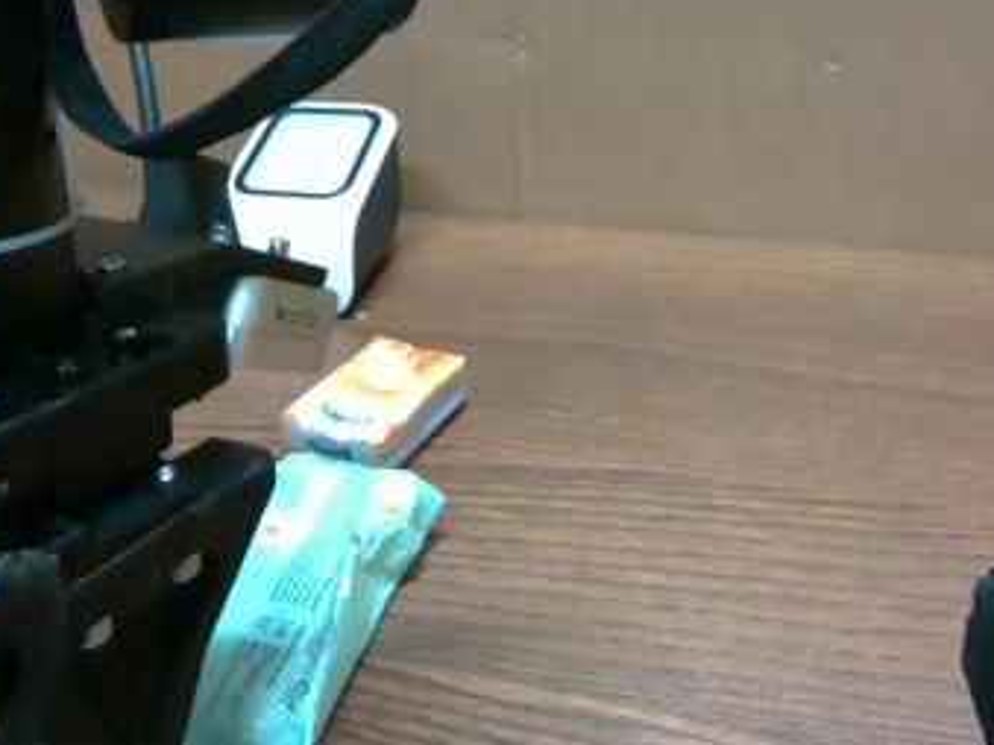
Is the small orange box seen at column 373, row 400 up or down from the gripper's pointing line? Move the gripper down.
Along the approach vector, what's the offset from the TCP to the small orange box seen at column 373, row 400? That'd be 274 millimetres.
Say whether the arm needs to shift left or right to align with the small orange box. Looks like left.
